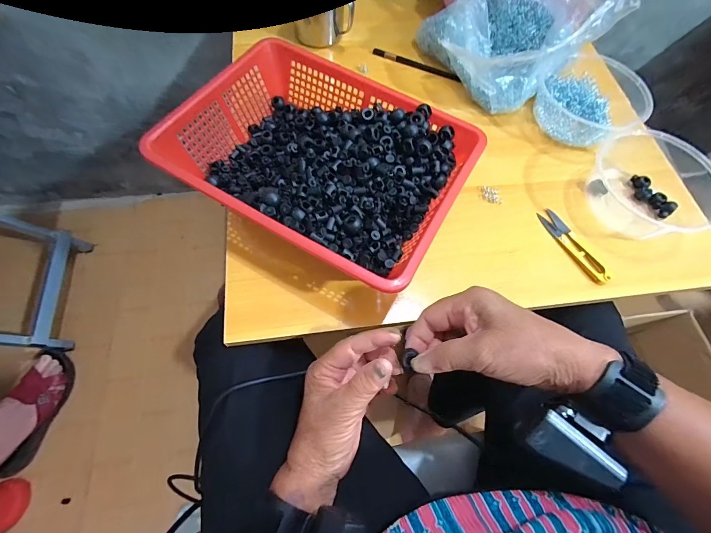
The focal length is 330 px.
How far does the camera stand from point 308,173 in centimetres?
33.9

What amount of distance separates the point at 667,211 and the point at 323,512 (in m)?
0.51

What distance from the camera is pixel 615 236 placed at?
40.5 centimetres

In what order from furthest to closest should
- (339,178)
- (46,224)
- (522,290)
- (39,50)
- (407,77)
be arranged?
1. (46,224)
2. (39,50)
3. (407,77)
4. (522,290)
5. (339,178)

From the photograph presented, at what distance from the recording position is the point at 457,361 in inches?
9.87

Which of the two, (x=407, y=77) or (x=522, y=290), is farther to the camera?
(x=407, y=77)

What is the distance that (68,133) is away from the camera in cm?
76.9

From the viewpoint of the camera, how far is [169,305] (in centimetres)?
87.3

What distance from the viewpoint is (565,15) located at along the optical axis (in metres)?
0.44

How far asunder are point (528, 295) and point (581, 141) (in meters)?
0.24

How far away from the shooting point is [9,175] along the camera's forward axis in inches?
34.97

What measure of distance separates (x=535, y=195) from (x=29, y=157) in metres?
1.16

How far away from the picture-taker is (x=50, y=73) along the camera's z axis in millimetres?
677

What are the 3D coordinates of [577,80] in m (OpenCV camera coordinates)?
(0.320, -0.269, 0.482)

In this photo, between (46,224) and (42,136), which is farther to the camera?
(46,224)

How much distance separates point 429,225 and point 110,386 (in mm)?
837

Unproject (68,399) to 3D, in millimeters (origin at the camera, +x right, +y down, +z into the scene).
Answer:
(-627, 290, 728)

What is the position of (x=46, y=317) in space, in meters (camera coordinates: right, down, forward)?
(-0.704, 0.116, 0.760)

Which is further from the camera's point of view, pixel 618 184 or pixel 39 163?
pixel 39 163

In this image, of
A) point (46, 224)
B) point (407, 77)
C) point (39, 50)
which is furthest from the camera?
point (46, 224)

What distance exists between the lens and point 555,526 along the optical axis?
0.23 meters

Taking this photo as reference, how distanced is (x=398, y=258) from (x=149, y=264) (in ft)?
2.70

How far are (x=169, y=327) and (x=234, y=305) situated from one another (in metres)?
0.62
